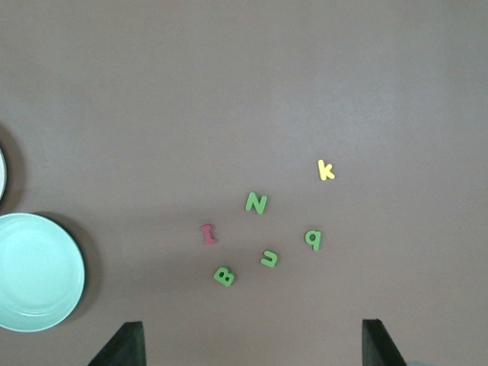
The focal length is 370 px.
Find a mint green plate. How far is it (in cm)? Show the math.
Location: (26, 262)
Endpoints: (27, 214), (27, 331)
Size in the image = 331 - 214 = 117 px
Physical size ≈ 19.7 cm
Distance from the camera = focal length × physical size / size in the image = 370 × 19.7 / 117 = 62.3 cm
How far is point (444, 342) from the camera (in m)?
0.627
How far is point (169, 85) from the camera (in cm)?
59.4
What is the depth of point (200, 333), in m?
0.632
